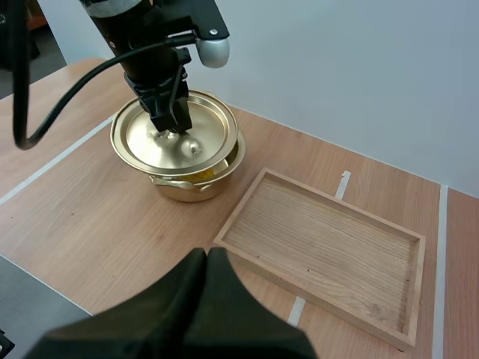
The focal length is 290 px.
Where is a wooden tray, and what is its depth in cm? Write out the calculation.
Position in the image: (343, 258)
Edge pixels: (240, 202), (419, 297)
Apparent span = √((419 - 240)² + (297 - 202)²) = 203 px
Real span ≈ 25.9 cm
Distance from the camera = focal length × real span / apparent span = 290 × 25.9 / 203 = 37.0 cm
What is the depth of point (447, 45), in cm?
37.6
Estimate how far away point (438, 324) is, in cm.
35.9
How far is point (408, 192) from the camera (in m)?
0.497
